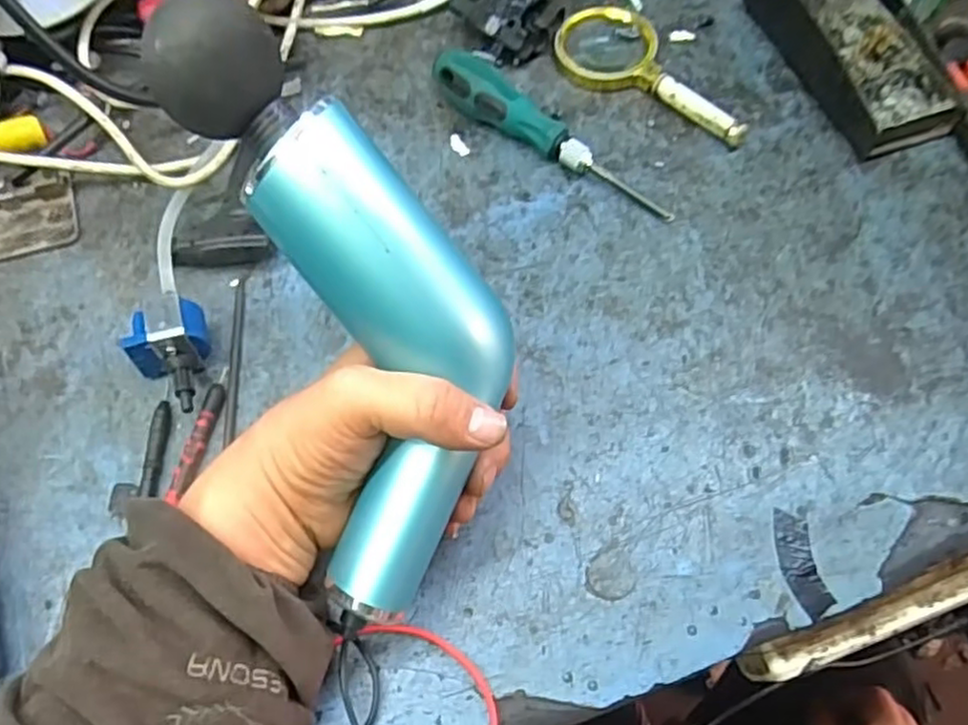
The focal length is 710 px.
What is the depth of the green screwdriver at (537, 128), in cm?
45.0
